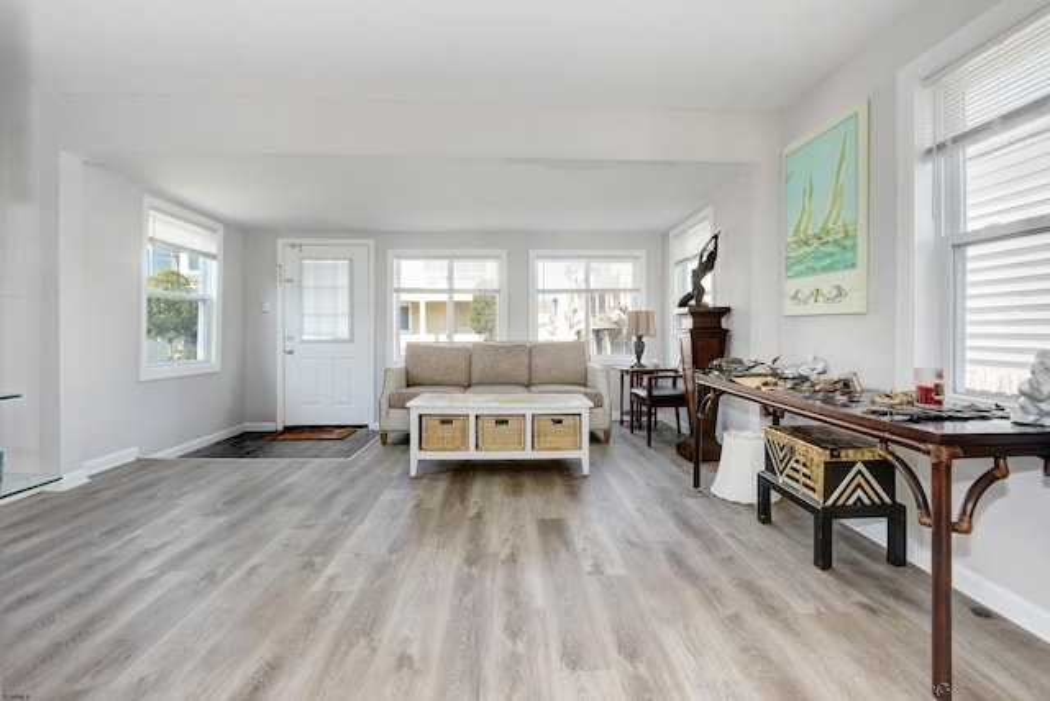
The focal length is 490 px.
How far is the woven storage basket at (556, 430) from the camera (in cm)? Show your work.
Edge pixels: (533, 432), (581, 432)
Actual size ≈ 33.7 cm
Size in pixels = 581 − 533 = 48 px
Distance from the camera = focal length × actual size ÷ size in pixels = 490 × 33.7 ÷ 48 = 344.0 cm
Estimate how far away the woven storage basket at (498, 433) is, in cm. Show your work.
Edge pixels: (476, 433), (525, 433)
Actual size ≈ 33.8 cm
Size in pixels = 525 − 476 = 49 px
Distance from the camera = focal length × actual size ÷ size in pixels = 490 × 33.8 ÷ 49 = 338.0 cm
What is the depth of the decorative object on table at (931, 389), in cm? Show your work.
Edge pixels: (930, 367), (930, 405)
Actual size ≈ 13.3 cm
Size in pixels = 405 − 367 = 38 px
Distance from the camera = focal length × actual size ÷ size in pixels = 490 × 13.3 ÷ 38 = 171.5 cm
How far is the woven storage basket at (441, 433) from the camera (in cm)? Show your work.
Edge pixels: (420, 433), (468, 433)
Actual size ≈ 33.7 cm
Size in pixels = 468 − 420 = 48 px
Distance from the camera = focal length × actual size ÷ size in pixels = 490 × 33.7 ÷ 48 = 344.0 cm
